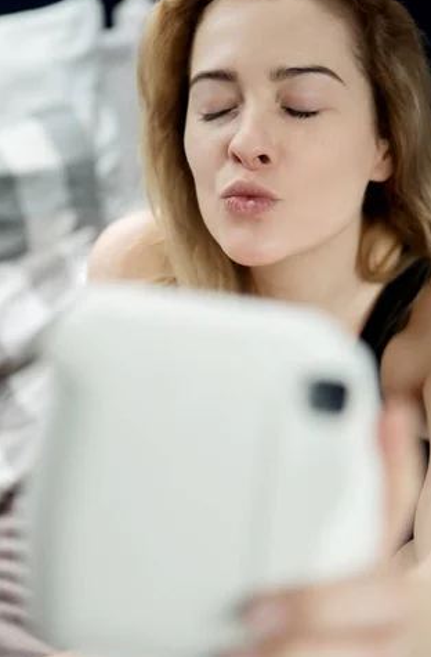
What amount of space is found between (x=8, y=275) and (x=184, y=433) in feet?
3.56

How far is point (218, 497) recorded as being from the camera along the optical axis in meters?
0.39

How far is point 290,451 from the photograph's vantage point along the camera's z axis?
0.38 meters

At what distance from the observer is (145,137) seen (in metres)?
0.99

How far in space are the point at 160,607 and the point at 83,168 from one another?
123cm

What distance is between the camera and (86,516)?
1.31 ft

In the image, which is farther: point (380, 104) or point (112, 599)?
point (380, 104)

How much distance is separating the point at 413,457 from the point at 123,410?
0.14 m

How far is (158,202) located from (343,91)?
25 centimetres

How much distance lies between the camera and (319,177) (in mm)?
782

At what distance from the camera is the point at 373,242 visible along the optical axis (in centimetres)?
94

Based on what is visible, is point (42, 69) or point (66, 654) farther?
point (42, 69)

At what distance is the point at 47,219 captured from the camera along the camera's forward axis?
1.50 m

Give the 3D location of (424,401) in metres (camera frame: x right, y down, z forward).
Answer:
(0.18, 0.06, 0.84)

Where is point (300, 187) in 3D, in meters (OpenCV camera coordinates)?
(0.07, -0.11, 0.77)

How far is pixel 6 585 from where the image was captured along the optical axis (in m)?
1.02

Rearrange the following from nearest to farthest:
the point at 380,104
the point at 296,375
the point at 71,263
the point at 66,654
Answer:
the point at 296,375 → the point at 66,654 → the point at 380,104 → the point at 71,263

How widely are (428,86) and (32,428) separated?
656mm

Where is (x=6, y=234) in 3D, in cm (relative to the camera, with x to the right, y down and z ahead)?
(-32, -14, 146)

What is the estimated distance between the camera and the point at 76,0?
171 centimetres

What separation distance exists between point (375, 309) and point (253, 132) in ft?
0.85

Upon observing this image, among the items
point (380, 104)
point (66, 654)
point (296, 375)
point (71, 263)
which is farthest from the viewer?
point (71, 263)

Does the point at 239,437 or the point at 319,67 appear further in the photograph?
the point at 319,67
